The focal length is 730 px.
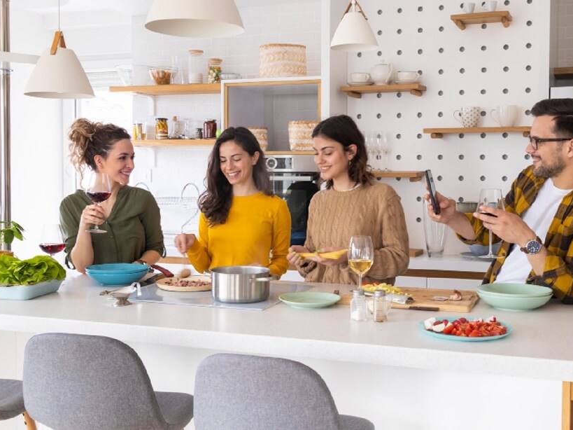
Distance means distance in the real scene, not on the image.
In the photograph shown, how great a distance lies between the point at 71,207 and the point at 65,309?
35.8 inches

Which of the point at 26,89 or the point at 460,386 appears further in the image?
the point at 26,89

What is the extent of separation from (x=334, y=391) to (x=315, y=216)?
1.06 meters

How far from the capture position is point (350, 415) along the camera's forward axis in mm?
2175

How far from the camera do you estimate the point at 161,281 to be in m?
2.68

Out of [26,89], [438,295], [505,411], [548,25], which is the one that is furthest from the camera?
[548,25]

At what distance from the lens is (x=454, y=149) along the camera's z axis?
4.76 meters

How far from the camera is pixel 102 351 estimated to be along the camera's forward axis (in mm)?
1932

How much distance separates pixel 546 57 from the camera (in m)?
4.38

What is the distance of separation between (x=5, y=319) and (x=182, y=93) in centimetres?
355

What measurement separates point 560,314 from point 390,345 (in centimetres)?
67

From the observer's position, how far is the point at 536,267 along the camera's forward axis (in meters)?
2.34

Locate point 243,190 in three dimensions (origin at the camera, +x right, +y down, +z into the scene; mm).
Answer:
(-193, -108, 3253)

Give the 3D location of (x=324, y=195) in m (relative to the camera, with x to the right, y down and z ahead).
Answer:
(0.17, -0.09, 3.20)

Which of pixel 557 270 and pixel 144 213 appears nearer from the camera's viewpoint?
pixel 557 270

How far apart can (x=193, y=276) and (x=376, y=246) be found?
0.80 m

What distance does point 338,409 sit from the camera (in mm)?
2251

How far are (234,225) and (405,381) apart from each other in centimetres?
128

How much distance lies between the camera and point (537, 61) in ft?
14.8

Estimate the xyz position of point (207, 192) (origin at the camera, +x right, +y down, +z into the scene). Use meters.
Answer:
(-0.36, -0.10, 3.33)

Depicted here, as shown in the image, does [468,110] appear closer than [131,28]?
Yes

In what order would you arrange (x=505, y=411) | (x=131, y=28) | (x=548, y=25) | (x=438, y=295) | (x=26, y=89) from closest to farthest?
(x=505, y=411) → (x=438, y=295) → (x=26, y=89) → (x=548, y=25) → (x=131, y=28)

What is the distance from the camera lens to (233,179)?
317cm
